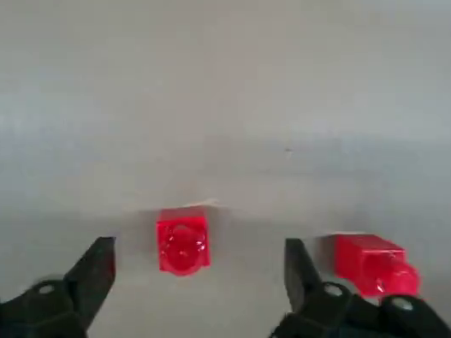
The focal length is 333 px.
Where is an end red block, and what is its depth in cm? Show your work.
Pixel: (184, 245)
Edges: (156, 244), (208, 238)
Size in the image = √((208 - 156)² + (244 - 238)²) = 52 px
Real size ≈ 3.2 cm
Depth = focal length · real size / size in the image = 333 · 3.2 / 52 = 20.5 cm
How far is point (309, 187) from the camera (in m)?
0.247
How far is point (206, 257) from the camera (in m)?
0.207
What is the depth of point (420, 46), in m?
0.255
